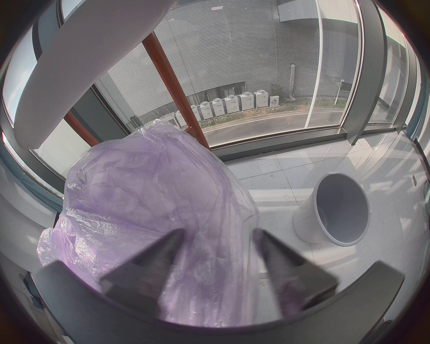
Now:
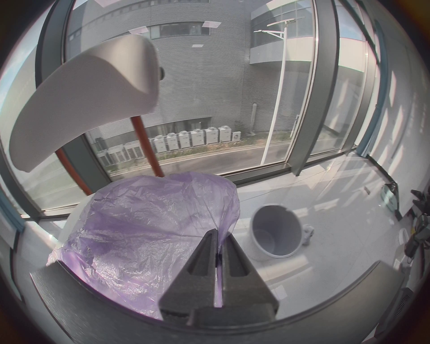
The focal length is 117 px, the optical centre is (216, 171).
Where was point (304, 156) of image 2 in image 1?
[362, 122]
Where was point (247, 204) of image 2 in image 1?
[294, 173]
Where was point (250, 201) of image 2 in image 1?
[298, 169]
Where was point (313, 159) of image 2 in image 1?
[367, 128]
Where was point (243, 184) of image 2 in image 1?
[292, 148]
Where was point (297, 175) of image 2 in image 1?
[352, 144]
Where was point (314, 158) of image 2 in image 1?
[368, 128]
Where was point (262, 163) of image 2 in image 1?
[314, 125]
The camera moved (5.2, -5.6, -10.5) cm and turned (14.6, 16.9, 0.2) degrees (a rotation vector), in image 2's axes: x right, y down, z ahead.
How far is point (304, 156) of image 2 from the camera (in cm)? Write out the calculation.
In image 1: (362, 122)
Lens distortion: too large to triangulate
Estimated depth ≈ 78.4 cm
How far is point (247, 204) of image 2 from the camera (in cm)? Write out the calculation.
In image 1: (294, 173)
Lens distortion: too large to triangulate
Estimated depth ≈ 73.3 cm
